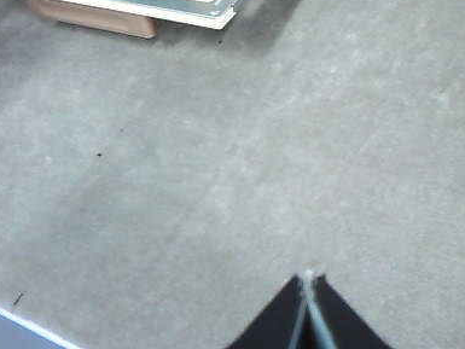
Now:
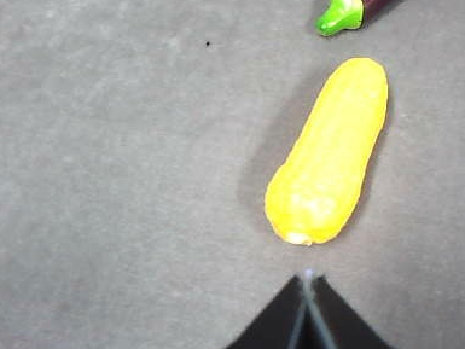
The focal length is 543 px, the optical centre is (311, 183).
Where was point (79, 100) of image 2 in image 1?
[354, 150]
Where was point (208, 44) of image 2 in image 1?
out of view
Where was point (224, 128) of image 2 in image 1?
out of view
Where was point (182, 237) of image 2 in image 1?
[445, 292]
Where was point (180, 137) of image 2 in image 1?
[446, 191]
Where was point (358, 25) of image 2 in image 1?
out of view
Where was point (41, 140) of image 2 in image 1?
[322, 184]
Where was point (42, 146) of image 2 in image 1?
[323, 190]
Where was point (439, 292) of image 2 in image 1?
out of view
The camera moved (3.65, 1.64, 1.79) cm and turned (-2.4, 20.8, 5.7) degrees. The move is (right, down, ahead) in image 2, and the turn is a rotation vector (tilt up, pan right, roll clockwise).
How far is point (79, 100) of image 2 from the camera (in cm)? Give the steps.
In image 1: (354, 150)
Lens distortion: small
Without the rotation = (354, 150) rotated by (2.4, -20.8, -5.7) degrees = (148, 131)
Parallax in x = 148 − 79 = 69 px
Pixels from centre = 148 − 311 = -163 px
Depth = (focal length × move right − pixels from centre × move ahead) / parallax = (543 × 3.65 − (-163) × 1.79) / 69 = (1981.95 − (-291.77)) / 69 = 2273.72 / 69 = 33.0 cm
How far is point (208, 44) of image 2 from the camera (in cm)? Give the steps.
In image 1: out of view, so can't triangulate
Estimated depth ≈ 36.7 cm
